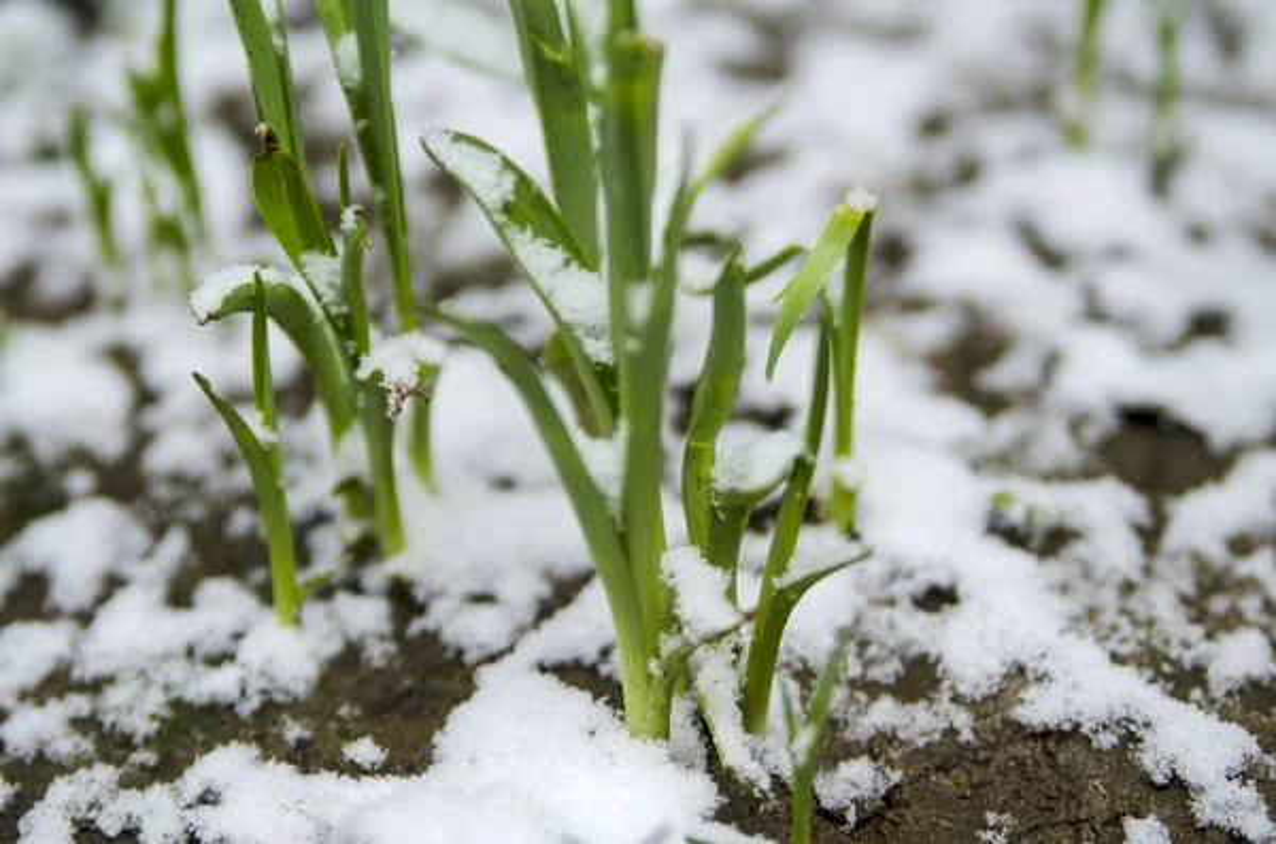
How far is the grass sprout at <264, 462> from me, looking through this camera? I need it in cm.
33.5

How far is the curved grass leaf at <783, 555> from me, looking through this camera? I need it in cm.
30.9

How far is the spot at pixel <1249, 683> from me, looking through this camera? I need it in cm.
34.8

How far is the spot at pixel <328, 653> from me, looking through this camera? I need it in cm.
36.3

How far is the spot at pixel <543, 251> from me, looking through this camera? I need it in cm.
31.3

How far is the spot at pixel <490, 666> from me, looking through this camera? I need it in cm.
35.5

